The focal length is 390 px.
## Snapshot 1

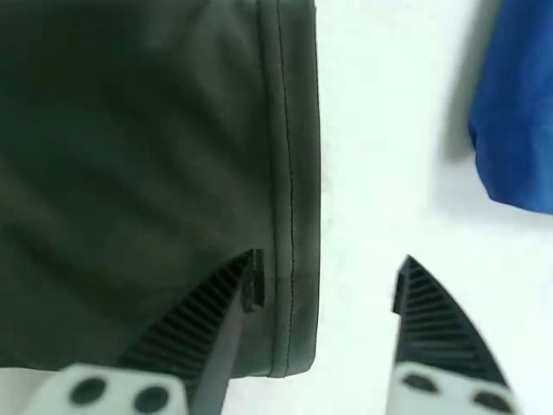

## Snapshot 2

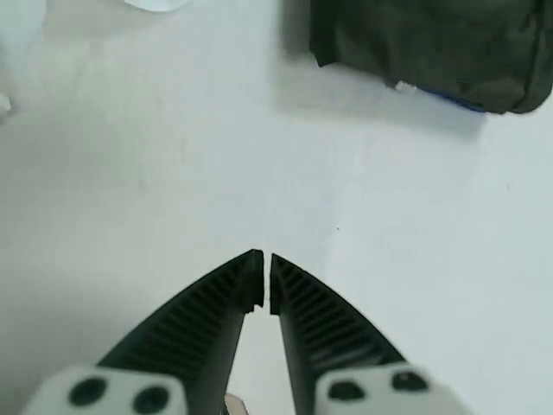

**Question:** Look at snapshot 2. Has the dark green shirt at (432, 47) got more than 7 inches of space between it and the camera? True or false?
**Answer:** True

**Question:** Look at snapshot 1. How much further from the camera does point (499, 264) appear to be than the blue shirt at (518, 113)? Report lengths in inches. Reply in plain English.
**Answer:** About 1.6 inches.

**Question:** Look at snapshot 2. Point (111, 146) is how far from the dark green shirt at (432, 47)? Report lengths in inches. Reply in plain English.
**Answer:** About 8.5 inches apart.

